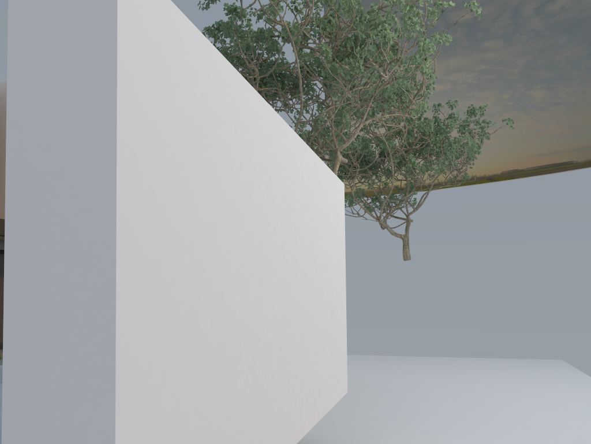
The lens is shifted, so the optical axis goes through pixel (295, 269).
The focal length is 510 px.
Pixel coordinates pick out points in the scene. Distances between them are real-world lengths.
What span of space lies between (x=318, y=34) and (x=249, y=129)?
18.3 feet

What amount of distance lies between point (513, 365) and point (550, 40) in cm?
1106

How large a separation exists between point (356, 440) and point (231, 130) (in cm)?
444

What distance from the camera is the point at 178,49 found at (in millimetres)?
2217

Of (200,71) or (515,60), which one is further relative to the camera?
(515,60)

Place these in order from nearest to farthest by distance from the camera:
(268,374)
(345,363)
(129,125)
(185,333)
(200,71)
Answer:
(129,125), (185,333), (200,71), (268,374), (345,363)

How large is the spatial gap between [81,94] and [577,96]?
57.8 feet

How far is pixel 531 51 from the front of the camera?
663 inches

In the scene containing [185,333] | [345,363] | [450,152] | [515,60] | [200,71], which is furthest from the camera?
[515,60]

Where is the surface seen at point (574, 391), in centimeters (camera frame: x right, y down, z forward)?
(485, 211, 885)

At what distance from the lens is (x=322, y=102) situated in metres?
8.83

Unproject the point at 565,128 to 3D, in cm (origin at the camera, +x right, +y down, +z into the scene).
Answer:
(851, -448, 1608)

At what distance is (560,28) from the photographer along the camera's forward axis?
16.3 meters

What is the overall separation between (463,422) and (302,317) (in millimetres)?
3982

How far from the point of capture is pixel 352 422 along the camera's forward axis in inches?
271

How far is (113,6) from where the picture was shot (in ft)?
5.93

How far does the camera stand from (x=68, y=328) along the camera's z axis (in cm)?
180

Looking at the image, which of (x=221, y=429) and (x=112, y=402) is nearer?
(x=112, y=402)

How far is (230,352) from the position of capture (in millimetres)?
2669

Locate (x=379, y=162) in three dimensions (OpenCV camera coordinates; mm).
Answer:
(2340, -3007, 14201)

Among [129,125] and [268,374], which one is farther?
[268,374]

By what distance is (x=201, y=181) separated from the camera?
2.40m

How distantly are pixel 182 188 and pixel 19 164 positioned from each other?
2.04 ft
